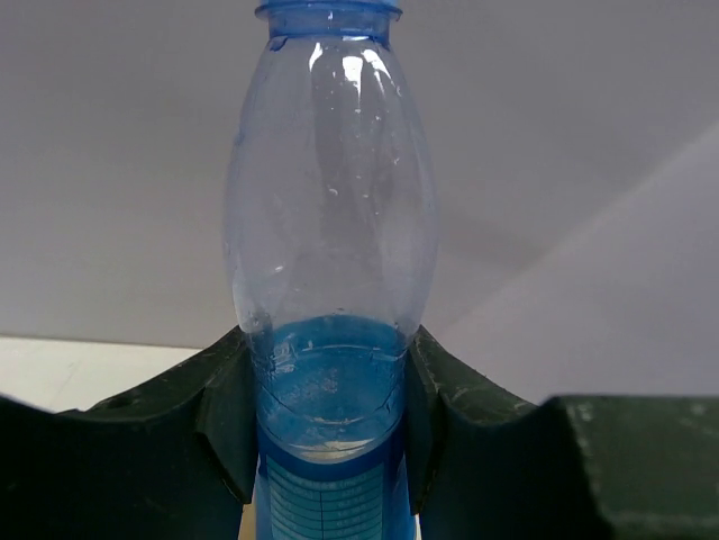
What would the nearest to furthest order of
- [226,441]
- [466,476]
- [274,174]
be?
[466,476], [226,441], [274,174]

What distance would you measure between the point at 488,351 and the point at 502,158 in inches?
15.31

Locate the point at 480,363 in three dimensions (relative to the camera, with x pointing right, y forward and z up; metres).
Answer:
(0.232, 0.791, -0.161)

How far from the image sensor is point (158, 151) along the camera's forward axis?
0.374m

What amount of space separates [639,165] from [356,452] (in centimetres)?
67.7

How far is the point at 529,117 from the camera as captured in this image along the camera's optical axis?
0.477 metres

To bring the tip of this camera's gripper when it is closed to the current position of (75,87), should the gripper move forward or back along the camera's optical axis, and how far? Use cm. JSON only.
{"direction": "forward", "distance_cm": 16.6}

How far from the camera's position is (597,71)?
455 mm

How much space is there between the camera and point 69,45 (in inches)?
11.56

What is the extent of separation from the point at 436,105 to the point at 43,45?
318 millimetres

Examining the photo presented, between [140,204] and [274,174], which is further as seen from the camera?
[140,204]

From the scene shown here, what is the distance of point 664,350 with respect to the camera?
59.1cm

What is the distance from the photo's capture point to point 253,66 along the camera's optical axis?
0.342 metres

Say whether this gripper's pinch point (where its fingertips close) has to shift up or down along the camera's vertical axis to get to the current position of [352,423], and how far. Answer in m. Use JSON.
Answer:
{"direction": "down", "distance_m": 0.020}

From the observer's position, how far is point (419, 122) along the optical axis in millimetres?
427

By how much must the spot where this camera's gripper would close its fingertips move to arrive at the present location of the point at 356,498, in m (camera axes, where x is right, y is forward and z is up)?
(0.007, -0.040, -0.039)

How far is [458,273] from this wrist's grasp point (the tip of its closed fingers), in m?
0.573

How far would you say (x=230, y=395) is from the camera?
0.320 feet

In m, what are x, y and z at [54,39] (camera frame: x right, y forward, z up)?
(-0.196, 0.289, 0.155)

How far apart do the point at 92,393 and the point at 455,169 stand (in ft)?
1.640

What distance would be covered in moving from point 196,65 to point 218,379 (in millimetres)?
311

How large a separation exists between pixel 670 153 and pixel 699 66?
0.108 metres

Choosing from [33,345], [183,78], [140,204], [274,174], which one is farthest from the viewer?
[33,345]

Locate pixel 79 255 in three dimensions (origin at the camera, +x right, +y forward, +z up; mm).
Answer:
(-273, 439, 18)

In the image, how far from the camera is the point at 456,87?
41.7 centimetres

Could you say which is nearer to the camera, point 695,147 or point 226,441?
point 226,441

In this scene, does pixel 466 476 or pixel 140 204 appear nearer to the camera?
pixel 466 476
